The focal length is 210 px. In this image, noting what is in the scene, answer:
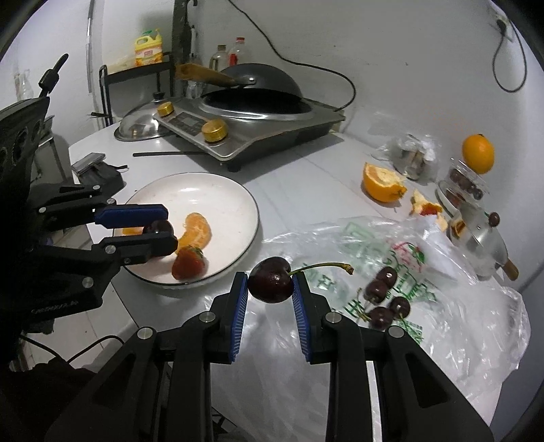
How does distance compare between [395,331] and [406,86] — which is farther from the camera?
[406,86]

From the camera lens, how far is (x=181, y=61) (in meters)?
0.763

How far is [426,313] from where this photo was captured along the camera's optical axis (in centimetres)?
19.8

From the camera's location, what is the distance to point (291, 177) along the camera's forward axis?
37.6 centimetres

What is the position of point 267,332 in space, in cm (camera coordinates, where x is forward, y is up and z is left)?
(18.0, -10.5, 0.1)

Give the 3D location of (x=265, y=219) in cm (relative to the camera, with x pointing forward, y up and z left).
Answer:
(29.0, 0.3, 0.4)

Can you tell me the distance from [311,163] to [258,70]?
283 millimetres

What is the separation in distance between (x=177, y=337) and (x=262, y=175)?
0.328m

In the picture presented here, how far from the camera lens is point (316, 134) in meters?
0.481

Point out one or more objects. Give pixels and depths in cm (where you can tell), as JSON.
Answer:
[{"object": "stemmed cherry", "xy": [270, 285], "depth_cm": 11.0}, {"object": "whole orange", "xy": [477, 153]}, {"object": "wok", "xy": [261, 79], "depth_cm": 42.5}, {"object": "strawberry", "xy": [189, 267], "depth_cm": 18.9}, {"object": "chopstick", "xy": [170, 153], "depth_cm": 40.0}, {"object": "clear plastic bag", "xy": [442, 323]}]

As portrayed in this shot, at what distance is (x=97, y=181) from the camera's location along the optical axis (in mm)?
273

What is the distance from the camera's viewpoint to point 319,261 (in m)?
0.245

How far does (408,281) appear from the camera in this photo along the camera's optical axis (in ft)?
0.752

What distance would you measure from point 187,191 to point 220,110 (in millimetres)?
190

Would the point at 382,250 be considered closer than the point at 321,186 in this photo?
Yes

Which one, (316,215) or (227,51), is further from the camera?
(227,51)

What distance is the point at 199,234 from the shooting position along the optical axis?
0.223m

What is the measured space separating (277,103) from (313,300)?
45.2 centimetres
